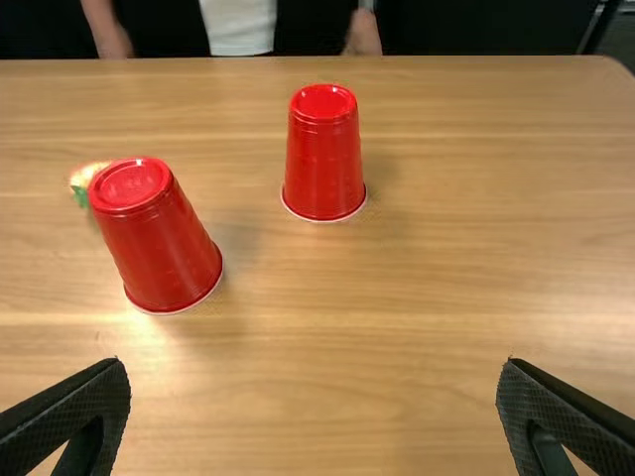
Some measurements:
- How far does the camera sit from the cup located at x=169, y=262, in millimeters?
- 312 mm
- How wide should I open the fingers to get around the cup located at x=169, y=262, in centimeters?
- 7 cm
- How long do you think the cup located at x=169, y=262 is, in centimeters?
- 14 cm
